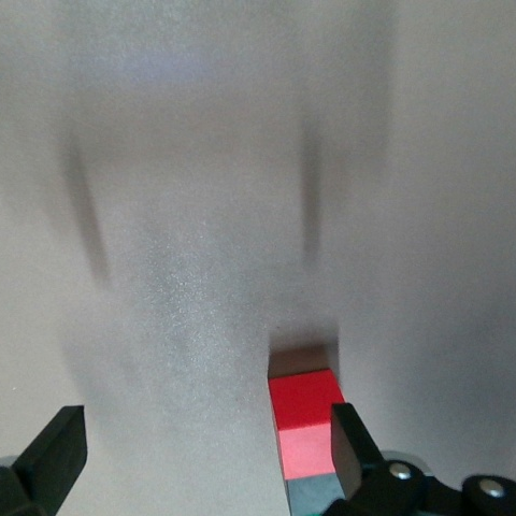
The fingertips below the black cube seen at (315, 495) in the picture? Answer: No.
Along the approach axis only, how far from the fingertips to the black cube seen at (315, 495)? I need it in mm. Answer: I'd say 40 millimetres.
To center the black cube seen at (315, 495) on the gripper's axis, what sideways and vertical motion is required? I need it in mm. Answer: It's 52 millimetres to the right and 66 millimetres down.
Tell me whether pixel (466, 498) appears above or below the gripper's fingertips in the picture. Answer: Pixel (466, 498) appears below the gripper's fingertips in the picture.
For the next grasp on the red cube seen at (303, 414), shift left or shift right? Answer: That's right.
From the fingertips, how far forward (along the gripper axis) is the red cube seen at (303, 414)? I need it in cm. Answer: 3.1 centimetres.
